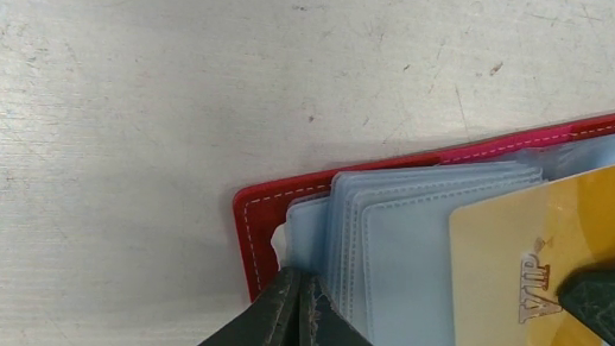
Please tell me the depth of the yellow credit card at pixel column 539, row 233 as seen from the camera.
Around 15.5 centimetres.
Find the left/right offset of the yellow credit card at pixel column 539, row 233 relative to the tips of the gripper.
Right 7.2 centimetres.
